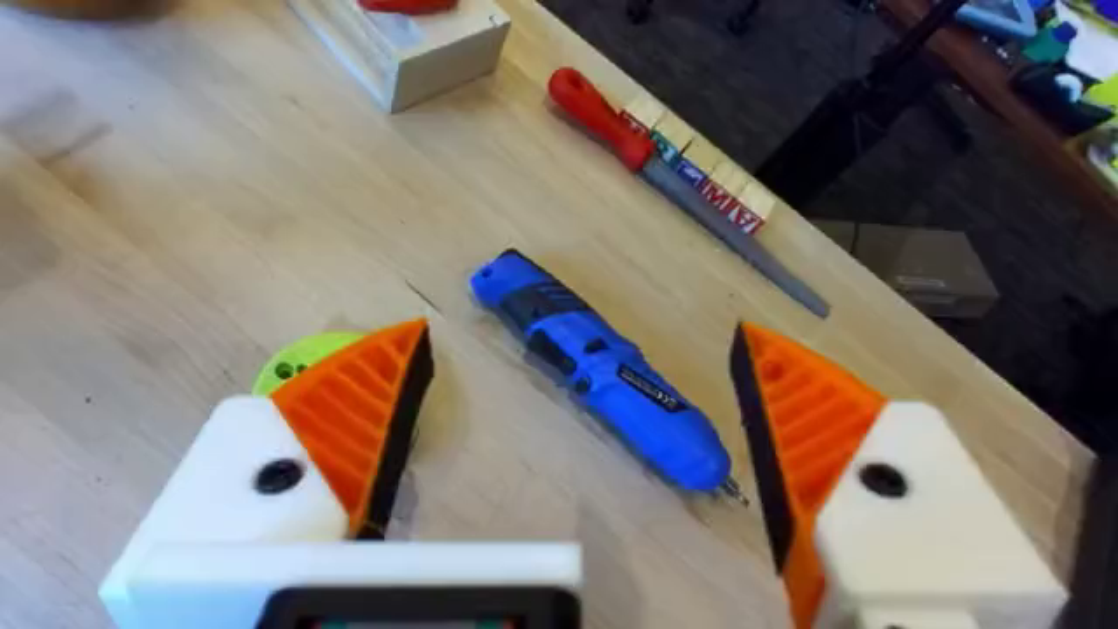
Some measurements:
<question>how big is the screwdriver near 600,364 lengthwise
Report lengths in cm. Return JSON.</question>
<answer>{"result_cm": 22.9}</answer>
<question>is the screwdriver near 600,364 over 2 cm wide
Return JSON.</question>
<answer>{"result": true}</answer>
